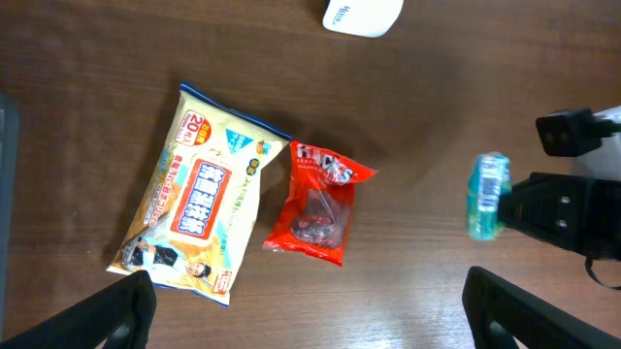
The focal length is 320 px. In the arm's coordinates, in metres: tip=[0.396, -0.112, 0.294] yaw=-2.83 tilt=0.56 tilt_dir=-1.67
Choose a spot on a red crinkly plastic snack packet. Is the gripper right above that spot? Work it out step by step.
Red crinkly plastic snack packet: pixel (311, 228)
Going straight down, the gripper lands at: (251, 215)
Gap right in the image ≈ 0.067 m
Gap up in the image ≈ -0.013 m
Image right, in the arm's axes = (cos(yaw), sin(yaw)) = (cos(-2.83), sin(-2.83)) = (-0.952, -0.307)
Image up, in the arm's axes = (-sin(yaw), cos(yaw)) = (0.307, -0.952)
Move = gap right * image right + gap up * image up = 0.067 * (-0.952, -0.307) + (-0.013) * (0.307, -0.952) = (-0.068, -0.008) m
Target = tip + move = (0.396, -0.112) + (-0.068, -0.008) = (0.328, -0.120) m
Distance to move = sqrt((-0.068)^2 + (-0.008)^2) = 0.068 m
Lined up (within 0.02 m)? 0.068 >= 0.02, so no
